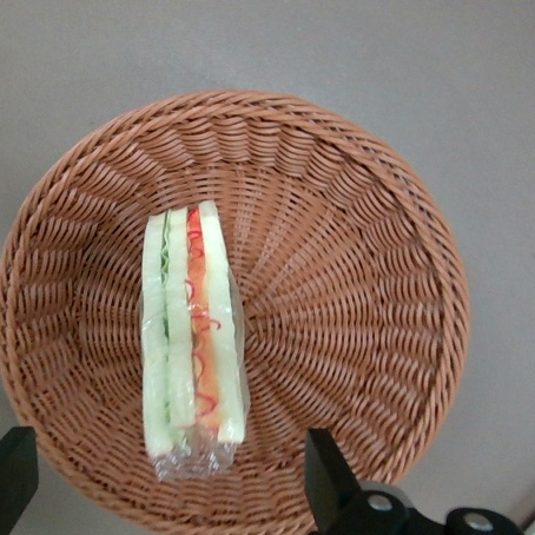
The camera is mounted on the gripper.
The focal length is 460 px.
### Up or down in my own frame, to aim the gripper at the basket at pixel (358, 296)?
up

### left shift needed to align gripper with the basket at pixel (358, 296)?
No

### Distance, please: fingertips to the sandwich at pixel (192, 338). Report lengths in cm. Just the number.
7.8

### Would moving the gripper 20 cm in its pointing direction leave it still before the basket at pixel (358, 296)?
No

